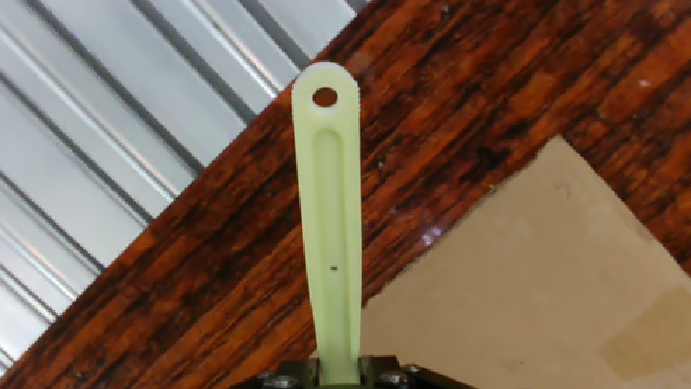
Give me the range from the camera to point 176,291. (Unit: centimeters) 35.6 cm
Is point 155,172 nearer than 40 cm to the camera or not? yes
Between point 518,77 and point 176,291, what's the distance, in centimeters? 21.9 cm
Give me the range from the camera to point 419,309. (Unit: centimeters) 35.8 cm
